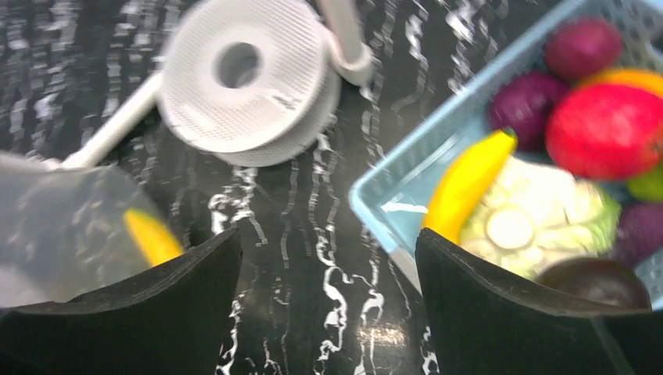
**Question:** How far into the scene is the point at (317, 221), counting from the camera?
1) 38.6 centimetres
2) 22.9 centimetres
3) 65.1 centimetres
**Answer:** 1

**Question:** Give the depth of the point at (500, 293) relative to the camera.
1) 7.7 centimetres
2) 16.2 centimetres
**Answer:** 1

**Question:** How much distance separates the camera from the point at (542, 188)?
1) 12.9 centimetres
2) 26.5 centimetres
3) 6.3 centimetres
4) 54.5 centimetres
**Answer:** 2

**Question:** Not the pixel distance, the real one: how far is the point at (542, 188) from the point at (152, 357)?
1) 18.4 centimetres
2) 28.3 centimetres
**Answer:** 2

**Question:** Relative to the point at (152, 357), how far back does the point at (319, 156) sit?
1) 59.9 centimetres
2) 32.4 centimetres
3) 111.1 centimetres
**Answer:** 2

**Question:** The point at (624, 238) further away than the point at (476, 110)?
1) Yes
2) No
**Answer:** 2

